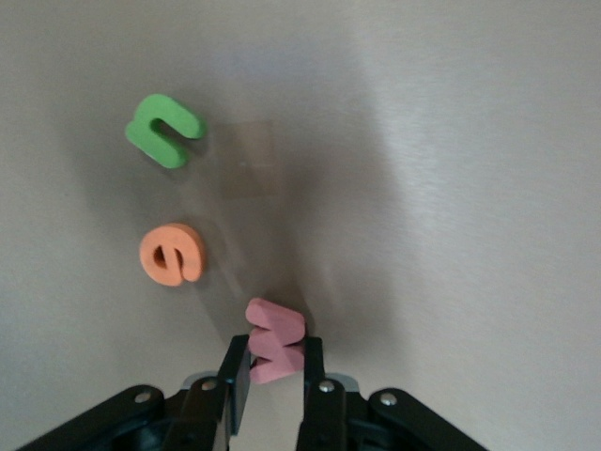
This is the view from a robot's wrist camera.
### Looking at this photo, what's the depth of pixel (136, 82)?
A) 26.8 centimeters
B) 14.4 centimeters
B

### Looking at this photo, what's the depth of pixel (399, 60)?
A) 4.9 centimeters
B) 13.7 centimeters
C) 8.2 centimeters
B

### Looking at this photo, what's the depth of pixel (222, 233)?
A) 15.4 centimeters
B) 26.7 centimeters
A

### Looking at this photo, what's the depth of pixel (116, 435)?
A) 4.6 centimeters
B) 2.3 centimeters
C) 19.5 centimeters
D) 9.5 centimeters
D

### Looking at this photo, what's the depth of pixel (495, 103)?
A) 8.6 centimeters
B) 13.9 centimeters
B

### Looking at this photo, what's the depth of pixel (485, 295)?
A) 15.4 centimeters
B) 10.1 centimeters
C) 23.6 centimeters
A

